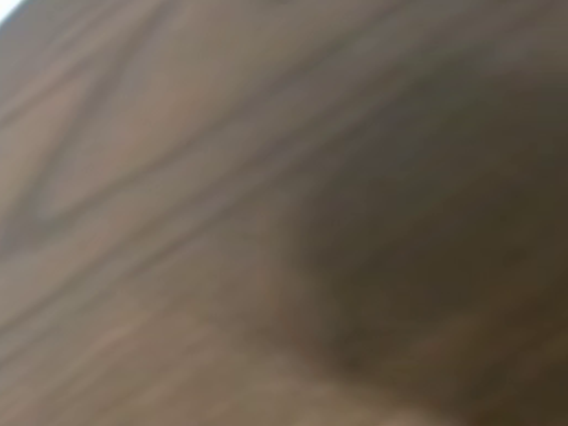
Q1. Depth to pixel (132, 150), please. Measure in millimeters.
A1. 247

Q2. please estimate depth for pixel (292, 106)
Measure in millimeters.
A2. 216

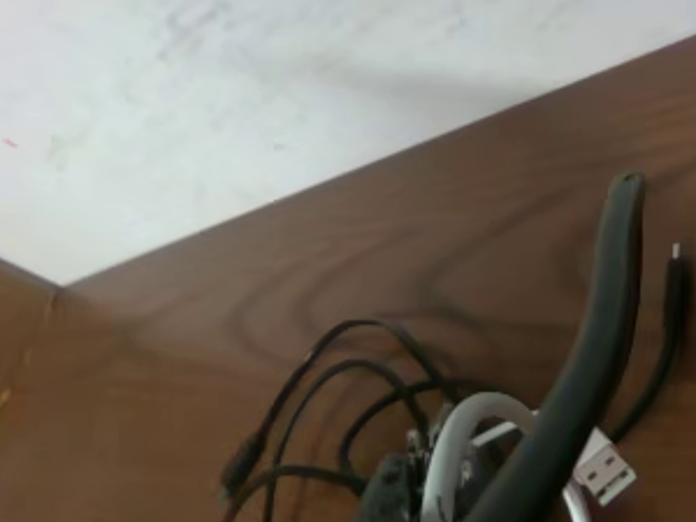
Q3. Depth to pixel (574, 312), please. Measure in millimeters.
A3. 306

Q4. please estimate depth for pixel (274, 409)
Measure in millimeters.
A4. 454

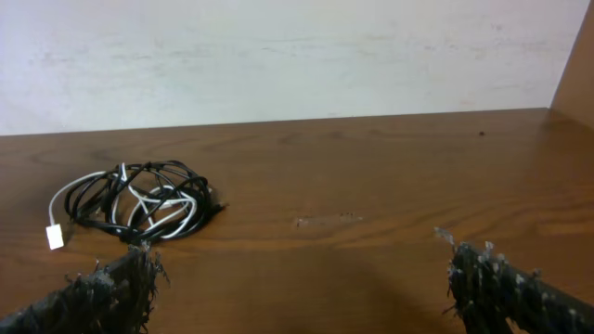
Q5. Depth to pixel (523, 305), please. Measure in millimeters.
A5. 64

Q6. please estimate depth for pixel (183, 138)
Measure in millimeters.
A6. 570

